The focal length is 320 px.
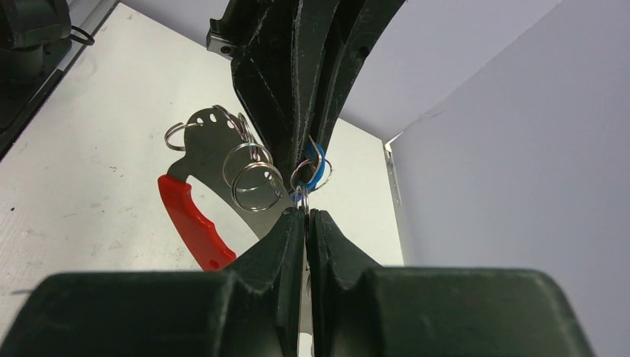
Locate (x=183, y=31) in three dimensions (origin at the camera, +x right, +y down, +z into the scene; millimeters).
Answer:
(-277, -315, 689)

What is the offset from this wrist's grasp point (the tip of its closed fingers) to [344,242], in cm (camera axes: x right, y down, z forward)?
(1.3, 0.2, -4.7)

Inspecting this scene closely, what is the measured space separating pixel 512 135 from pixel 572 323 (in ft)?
2.394

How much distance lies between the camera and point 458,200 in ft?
2.325

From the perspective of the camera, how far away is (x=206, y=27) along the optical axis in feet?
2.239

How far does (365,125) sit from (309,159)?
2.573ft

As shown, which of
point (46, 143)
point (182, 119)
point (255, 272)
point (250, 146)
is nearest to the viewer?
point (255, 272)

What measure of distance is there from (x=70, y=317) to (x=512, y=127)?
0.765m

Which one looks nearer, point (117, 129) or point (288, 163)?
point (288, 163)

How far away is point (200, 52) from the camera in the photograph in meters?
0.677

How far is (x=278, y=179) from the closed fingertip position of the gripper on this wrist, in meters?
0.024

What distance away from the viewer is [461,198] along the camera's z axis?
0.702m

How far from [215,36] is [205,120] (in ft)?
0.189

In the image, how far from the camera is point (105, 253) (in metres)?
0.392

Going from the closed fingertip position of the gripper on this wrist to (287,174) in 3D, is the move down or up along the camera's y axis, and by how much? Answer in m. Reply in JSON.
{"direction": "up", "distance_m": 0.020}

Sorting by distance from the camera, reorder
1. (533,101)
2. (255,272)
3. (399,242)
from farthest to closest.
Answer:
(399,242), (533,101), (255,272)

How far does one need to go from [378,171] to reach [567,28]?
48.1 cm

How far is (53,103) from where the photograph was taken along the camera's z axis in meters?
0.447

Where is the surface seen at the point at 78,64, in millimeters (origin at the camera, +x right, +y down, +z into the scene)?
(-368, -178, 500)

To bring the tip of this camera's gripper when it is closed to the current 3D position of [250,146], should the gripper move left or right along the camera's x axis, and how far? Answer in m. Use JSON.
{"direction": "left", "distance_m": 0.026}

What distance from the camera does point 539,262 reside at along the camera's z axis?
529mm

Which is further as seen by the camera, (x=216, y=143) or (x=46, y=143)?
(x=46, y=143)

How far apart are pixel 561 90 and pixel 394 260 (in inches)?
18.39

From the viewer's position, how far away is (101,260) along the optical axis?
1.265 ft

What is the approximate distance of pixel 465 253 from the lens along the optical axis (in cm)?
65.2

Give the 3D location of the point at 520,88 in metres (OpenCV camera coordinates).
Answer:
(0.432, -0.187, 0.663)

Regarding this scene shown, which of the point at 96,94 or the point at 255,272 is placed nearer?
the point at 255,272
